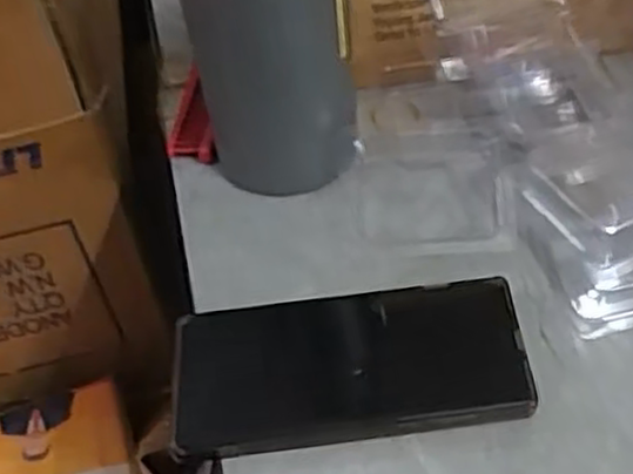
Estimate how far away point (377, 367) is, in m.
0.40
